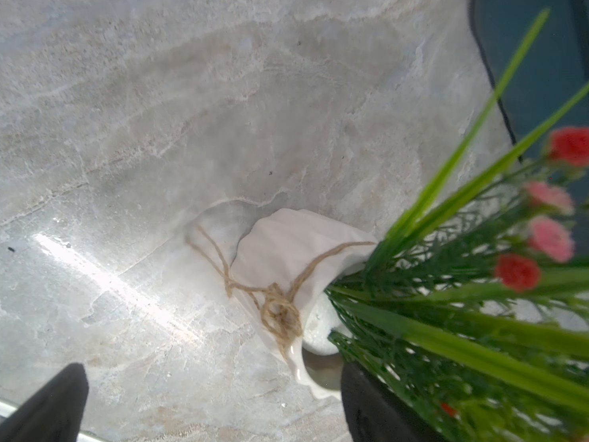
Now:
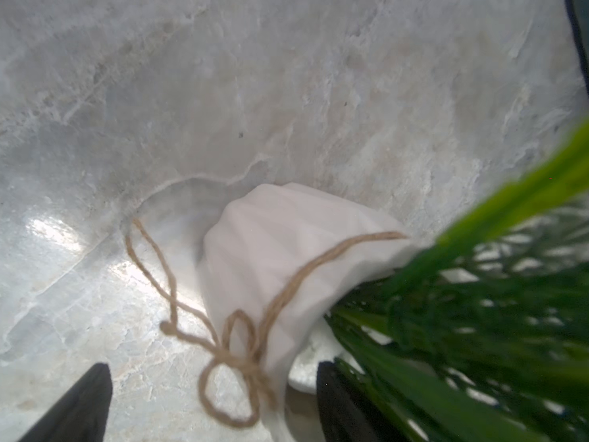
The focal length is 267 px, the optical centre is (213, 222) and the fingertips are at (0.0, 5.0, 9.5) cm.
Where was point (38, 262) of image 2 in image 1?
[124, 250]
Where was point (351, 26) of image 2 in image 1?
[349, 107]
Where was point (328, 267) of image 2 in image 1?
[332, 258]
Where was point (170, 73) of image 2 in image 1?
[229, 130]
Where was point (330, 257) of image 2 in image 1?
[333, 252]
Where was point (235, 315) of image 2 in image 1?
[272, 286]
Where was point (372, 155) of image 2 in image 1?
[361, 194]
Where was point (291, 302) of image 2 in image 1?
[309, 277]
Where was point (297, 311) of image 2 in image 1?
[313, 282]
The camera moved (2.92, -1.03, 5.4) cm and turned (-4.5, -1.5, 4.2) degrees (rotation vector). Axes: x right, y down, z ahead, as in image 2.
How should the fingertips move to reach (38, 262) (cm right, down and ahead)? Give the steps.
Same point in image 1: (124, 250)
Lens distortion: small
With the camera's turn undone = (124, 250) rotated by (4.5, 1.5, -4.2) degrees = (134, 235)
Parallax in x = 134 − 38 = 96 px
Pixels from centre = 134 − 213 = -79 px
Depth = (focal length × move right − pixels from centre × move ahead) / parallax = (267 × 2.92 − (-79) × 5.4) / 96 = (779.64 − (-426.6)) / 96 = 1206.24 / 96 = 12.6 cm
Right of the camera = (x − centre x) × depth / focal length = (38 − 213) × 12.6 / 267 = -8.3 cm
Down from the camera = (y − centre y) × depth / focal length = (262 − 222) × 12.6 / 267 = 1.9 cm
Offset = (right, down, depth) − fingertips = (-8.3, 1.9, 12.6) − (0.0, 5.0, 9.5) = (-8.3, -3.1, 3.1) cm
Is that point where the fingertips would close? no
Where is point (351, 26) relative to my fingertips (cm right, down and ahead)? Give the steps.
Same point in image 1: (349, 107)
Lens distortion: small
With the camera's turn undone = (349, 107) rotated by (4.5, 1.5, -4.2) degrees = (354, 69)
Parallax in y = 69 − 26 = 43 px
Pixels from centre = 69 − 222 = -153 px
Depth = (focal length × move down − pixels from centre × move ahead) / parallax = (267 × (-1.03) − (-153) × 5.4) / 43 = (-275.01 − (-826.2)) / 43 = 551.19 / 43 = 12.8 cm
Right of the camera ≈ 6.6 cm
Down from the camera ≈ -8.8 cm
Offset = (right, down, depth) − fingertips = (6.6, -8.8, 12.8) − (0.0, 5.0, 9.5) = (6.6, -13.8, 3.3) cm
Is that point where the fingertips would close? no
